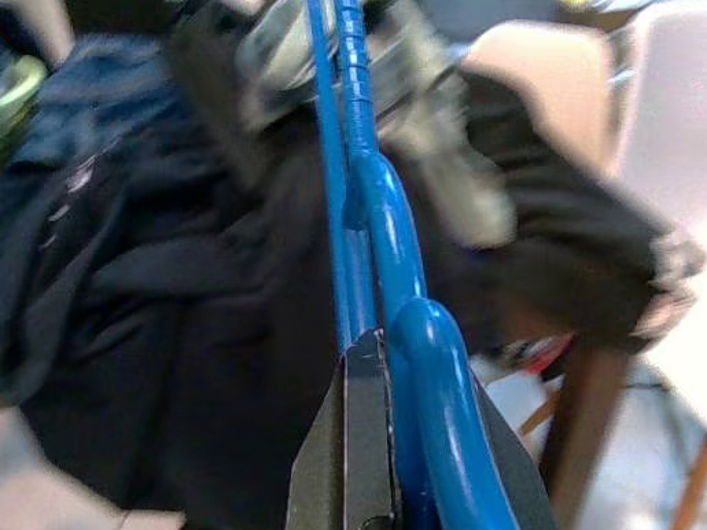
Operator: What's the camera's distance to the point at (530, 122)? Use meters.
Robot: 0.418 m
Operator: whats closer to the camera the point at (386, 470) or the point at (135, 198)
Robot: the point at (386, 470)
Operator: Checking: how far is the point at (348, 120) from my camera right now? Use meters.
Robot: 0.123 m
